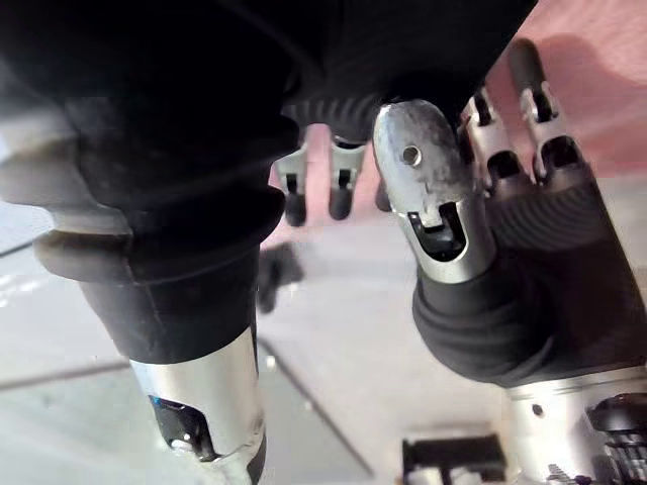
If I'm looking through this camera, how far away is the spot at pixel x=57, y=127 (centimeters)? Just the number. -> 4.1
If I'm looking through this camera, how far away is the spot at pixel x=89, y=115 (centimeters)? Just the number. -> 4.0
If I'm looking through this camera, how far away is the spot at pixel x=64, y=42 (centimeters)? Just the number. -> 3.3
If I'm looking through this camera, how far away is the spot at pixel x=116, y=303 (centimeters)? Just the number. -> 6.2
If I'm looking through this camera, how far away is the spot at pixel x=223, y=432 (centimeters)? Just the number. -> 9.6
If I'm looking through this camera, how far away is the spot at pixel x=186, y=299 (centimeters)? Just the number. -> 6.5
